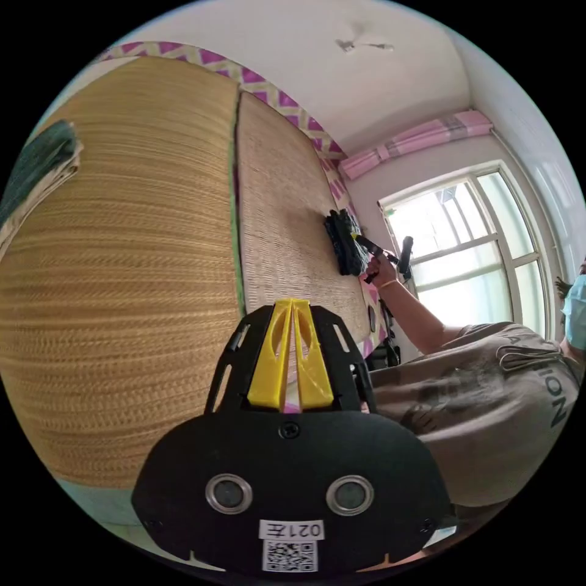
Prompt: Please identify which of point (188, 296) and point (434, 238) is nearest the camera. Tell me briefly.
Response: Point (188, 296) sits closer.

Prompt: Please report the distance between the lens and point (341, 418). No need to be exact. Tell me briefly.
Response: Somewhere near 5 cm.

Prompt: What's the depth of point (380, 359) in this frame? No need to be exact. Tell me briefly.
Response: That's 140 cm.

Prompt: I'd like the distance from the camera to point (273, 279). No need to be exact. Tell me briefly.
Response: Roughly 50 cm from the viewpoint.

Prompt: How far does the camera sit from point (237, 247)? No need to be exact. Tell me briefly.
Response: 42 cm or so.

